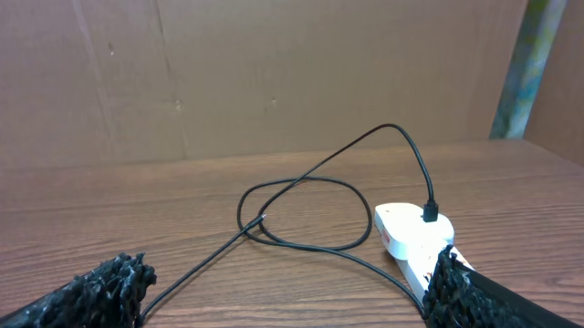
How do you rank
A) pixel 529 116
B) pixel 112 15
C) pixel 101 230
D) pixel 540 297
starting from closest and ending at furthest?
pixel 540 297, pixel 101 230, pixel 112 15, pixel 529 116

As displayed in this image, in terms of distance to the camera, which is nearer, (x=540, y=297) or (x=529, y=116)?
(x=540, y=297)

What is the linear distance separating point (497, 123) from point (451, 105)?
122 mm

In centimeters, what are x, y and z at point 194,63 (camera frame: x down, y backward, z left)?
(-18.8, -55.7, 17.8)

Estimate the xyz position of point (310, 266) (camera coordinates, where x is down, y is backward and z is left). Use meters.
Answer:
(0.118, -0.337, -0.024)

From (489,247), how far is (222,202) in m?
0.367

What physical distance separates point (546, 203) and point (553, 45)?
13.73 inches

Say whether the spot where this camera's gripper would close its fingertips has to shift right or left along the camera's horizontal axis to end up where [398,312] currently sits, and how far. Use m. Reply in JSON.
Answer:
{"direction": "right", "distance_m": 0.103}

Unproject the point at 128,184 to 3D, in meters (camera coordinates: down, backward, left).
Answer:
(0.040, -0.541, 0.296)

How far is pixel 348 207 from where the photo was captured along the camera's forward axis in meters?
0.441

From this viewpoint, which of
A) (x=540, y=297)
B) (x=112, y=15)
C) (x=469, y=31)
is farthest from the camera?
(x=469, y=31)

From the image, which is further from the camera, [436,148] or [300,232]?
[436,148]

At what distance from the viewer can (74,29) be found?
52.3 centimetres

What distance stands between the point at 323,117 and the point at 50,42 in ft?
1.716

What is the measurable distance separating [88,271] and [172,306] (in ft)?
0.426

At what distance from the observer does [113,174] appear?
58.0 cm

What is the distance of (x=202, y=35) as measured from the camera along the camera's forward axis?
21.18 inches

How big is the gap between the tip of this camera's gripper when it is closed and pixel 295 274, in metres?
0.250

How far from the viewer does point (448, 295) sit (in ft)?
0.278

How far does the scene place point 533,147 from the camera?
1.959ft

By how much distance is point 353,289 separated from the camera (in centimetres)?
30.5

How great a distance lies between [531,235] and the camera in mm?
363

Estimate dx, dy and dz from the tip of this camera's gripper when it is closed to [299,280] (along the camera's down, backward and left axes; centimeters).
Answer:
(9.2, -22.5, -1.1)

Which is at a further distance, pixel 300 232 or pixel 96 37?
pixel 96 37

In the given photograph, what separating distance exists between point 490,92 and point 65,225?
2.642ft

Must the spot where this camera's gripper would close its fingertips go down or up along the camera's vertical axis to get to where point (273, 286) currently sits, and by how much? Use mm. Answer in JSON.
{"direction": "down", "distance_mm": 97}

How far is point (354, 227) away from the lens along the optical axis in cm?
39.8
